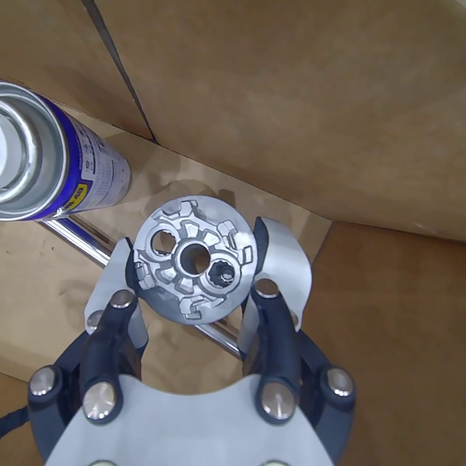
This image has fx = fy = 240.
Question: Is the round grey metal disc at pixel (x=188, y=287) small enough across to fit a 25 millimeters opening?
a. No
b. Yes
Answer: a.

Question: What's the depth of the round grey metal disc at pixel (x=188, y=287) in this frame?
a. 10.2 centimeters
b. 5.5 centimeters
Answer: a.

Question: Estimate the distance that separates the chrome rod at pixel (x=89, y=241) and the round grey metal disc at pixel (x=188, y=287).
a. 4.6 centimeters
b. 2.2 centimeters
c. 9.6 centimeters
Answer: c.

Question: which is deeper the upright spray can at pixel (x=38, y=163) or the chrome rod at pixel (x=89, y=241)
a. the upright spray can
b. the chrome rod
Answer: b.

